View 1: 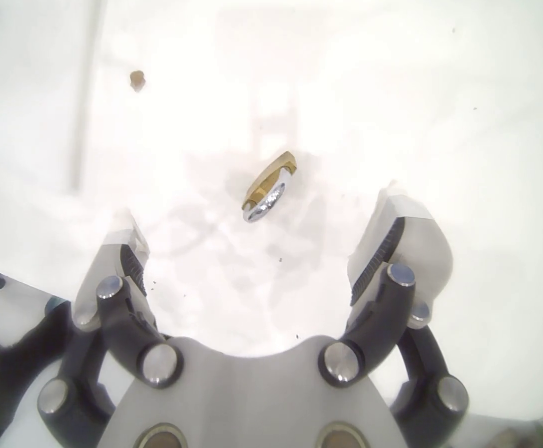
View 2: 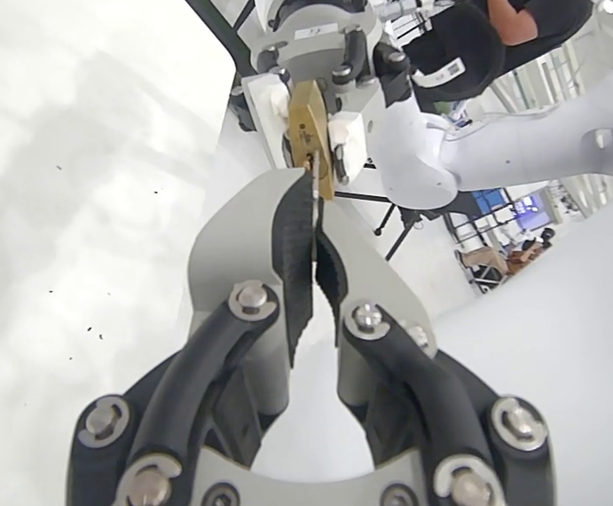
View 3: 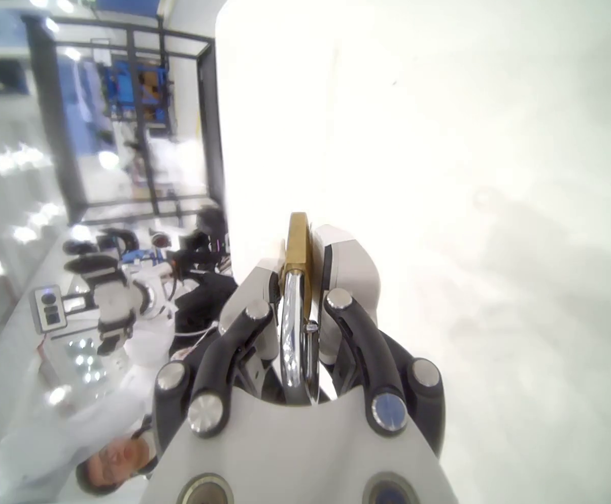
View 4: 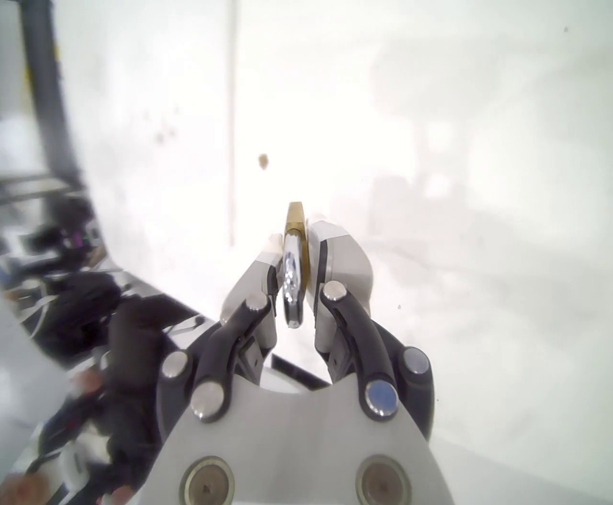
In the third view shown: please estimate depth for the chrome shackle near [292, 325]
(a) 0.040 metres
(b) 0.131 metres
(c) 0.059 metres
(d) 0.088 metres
d
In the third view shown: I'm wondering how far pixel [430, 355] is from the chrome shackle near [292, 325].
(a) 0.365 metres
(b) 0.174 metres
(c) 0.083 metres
b
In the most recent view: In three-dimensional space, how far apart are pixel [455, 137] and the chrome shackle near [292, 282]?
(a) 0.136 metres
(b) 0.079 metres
a
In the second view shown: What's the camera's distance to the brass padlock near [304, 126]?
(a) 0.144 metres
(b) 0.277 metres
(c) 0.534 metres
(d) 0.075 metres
a
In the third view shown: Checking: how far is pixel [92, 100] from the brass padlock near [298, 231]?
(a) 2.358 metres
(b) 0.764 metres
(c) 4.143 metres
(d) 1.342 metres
c
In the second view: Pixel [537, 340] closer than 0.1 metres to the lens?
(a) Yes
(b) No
b
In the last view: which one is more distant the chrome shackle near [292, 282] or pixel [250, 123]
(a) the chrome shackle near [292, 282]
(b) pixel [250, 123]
b
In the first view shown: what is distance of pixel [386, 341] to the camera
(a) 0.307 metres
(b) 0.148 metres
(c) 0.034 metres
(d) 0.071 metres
d
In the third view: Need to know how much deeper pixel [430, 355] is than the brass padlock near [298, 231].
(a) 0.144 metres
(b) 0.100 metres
b
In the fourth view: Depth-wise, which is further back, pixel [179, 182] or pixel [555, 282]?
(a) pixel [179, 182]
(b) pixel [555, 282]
a
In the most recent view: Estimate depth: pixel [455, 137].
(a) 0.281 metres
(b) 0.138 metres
b
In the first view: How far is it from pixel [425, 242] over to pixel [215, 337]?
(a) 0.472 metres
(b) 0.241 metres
b
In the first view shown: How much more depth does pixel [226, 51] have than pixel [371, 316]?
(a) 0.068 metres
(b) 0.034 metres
a
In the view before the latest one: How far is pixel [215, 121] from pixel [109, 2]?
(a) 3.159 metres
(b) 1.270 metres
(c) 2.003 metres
a
